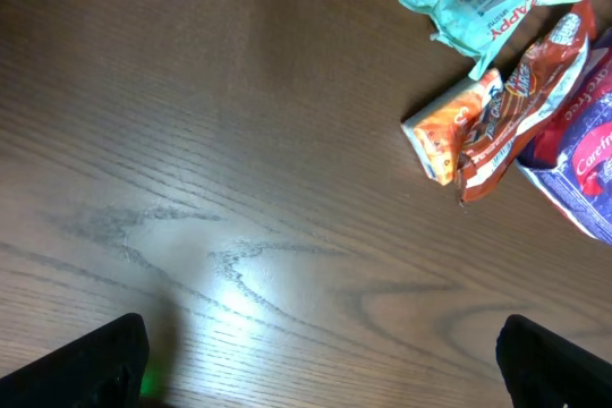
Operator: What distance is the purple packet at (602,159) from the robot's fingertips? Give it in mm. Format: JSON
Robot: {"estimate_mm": 257}
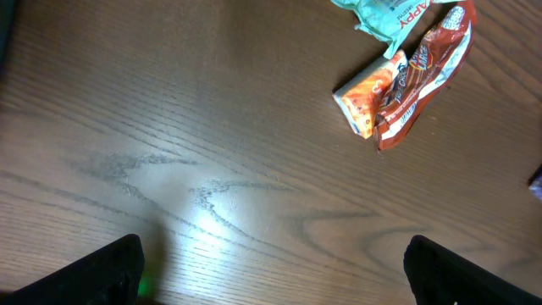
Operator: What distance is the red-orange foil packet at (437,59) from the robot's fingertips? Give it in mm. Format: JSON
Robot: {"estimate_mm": 249}
